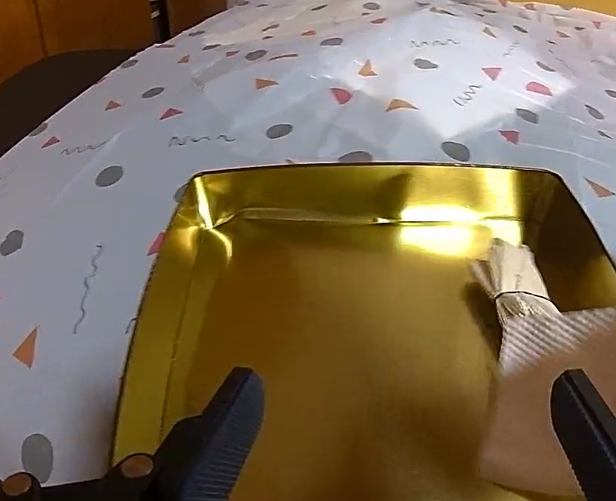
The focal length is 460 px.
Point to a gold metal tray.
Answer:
[336, 399]

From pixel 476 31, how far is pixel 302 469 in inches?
23.92

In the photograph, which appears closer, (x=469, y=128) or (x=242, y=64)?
(x=469, y=128)

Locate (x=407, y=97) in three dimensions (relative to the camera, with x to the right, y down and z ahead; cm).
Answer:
(10.2, -16.5, 46.1)

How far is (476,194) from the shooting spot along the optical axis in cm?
32.7

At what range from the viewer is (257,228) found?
0.350 m

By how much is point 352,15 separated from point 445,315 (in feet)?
1.944

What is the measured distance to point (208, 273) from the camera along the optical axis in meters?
0.323

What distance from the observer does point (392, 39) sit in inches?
21.79

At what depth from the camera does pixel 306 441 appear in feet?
0.759

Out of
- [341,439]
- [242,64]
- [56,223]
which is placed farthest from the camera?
[242,64]

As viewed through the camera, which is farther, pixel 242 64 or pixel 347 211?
pixel 242 64

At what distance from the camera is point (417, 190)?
33.0 centimetres

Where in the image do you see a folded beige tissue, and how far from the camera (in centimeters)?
[514, 284], 26.1 centimeters

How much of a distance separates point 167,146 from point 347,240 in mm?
230

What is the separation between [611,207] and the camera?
35.8 cm

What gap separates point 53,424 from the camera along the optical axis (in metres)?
0.243

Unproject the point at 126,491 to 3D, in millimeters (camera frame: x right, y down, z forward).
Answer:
(-36, 43, 71)

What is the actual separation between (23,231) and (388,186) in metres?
0.340
